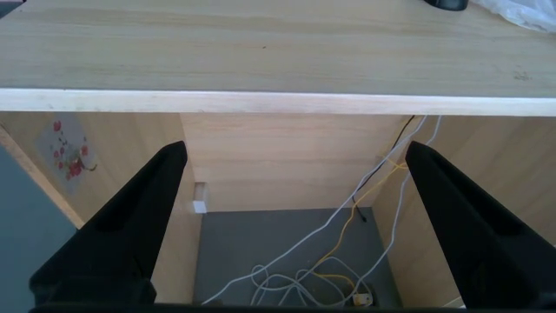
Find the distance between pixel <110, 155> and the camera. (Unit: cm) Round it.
42

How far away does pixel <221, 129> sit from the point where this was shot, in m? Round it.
0.89

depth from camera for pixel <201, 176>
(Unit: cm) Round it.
104

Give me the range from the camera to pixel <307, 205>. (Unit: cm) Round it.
125

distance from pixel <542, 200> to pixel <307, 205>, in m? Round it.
0.79

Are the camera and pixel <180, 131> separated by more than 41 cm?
Yep.

